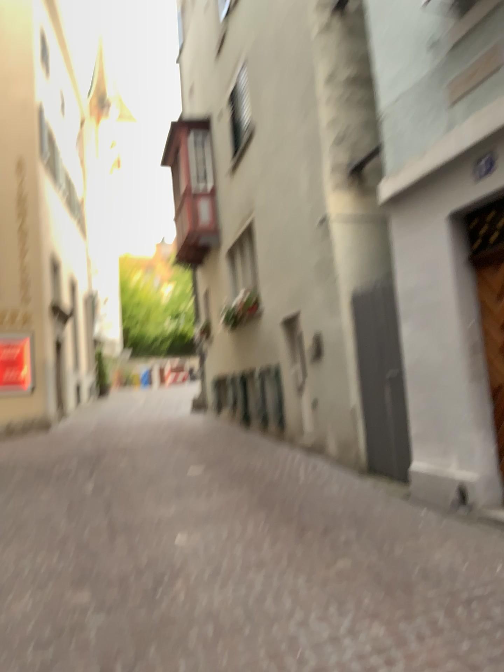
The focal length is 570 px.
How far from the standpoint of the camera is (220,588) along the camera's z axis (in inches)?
137

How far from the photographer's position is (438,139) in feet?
14.9

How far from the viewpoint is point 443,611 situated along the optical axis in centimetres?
294

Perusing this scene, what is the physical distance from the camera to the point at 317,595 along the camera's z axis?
3250 millimetres

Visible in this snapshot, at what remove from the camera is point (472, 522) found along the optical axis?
4289 mm

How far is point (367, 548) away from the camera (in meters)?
3.91

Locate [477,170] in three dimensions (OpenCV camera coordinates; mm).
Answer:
(1692, -1230, 4266)

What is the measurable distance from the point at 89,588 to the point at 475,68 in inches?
179

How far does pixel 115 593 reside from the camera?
354 centimetres

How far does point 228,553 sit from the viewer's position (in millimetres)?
4055

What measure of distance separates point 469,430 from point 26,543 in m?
3.62

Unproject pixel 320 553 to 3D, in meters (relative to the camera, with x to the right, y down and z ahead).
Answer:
(0.46, 1.51, 3.89)

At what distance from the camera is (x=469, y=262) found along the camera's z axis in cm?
455

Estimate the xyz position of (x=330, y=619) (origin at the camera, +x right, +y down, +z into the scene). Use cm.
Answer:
(41, 149, 296)
